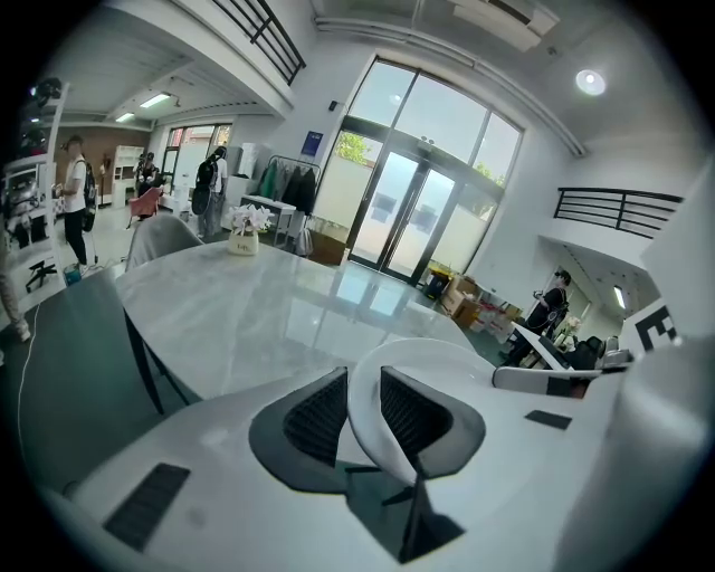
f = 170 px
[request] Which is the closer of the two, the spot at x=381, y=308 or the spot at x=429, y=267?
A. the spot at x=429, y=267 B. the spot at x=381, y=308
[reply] B
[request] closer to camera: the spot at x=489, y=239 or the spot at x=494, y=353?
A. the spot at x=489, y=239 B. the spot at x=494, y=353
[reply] B
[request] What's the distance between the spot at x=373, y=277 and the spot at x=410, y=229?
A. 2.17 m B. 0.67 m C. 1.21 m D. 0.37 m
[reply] C
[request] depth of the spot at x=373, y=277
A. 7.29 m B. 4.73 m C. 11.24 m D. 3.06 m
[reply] D
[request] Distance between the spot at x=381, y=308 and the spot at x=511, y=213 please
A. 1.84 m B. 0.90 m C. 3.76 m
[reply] C
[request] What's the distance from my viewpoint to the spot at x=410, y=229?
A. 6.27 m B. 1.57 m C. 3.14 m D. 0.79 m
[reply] C
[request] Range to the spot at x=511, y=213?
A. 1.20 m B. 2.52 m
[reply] B
